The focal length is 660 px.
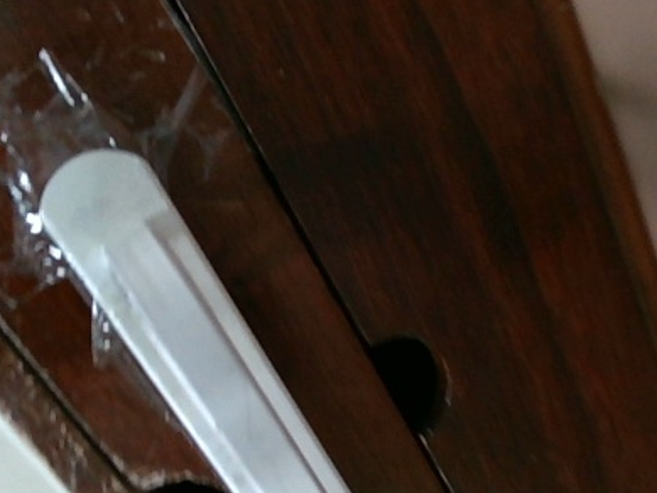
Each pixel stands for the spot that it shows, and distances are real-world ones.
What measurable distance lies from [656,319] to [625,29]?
0.118m

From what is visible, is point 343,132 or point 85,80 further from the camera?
point 343,132

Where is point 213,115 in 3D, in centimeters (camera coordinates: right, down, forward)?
(-3.1, -3.5, 18.2)

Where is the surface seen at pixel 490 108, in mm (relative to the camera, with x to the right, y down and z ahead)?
(53, -44, 215)

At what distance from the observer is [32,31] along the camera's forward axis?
16.3 cm

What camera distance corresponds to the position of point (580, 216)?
23.8 centimetres

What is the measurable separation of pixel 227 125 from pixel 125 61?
30 millimetres

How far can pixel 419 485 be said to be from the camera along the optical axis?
0.755ft

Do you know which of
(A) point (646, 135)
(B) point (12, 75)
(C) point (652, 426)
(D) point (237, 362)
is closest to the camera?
(B) point (12, 75)

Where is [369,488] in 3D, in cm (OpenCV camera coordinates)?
(1.4, 8.4, 22.2)

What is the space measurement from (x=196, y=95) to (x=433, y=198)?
3.18 inches

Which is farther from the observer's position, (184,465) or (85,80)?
(184,465)

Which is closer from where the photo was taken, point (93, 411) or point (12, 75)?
point (12, 75)

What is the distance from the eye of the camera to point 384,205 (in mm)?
206

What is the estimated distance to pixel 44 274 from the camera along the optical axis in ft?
0.569

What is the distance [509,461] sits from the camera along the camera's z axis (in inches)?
9.66

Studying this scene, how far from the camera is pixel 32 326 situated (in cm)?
17.5

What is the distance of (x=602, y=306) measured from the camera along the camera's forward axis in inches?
9.87

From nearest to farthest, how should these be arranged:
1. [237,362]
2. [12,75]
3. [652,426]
[12,75]
[237,362]
[652,426]

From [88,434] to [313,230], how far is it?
8.9cm

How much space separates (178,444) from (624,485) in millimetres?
193

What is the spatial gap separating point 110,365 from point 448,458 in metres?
0.124

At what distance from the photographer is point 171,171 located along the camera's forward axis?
18.0cm
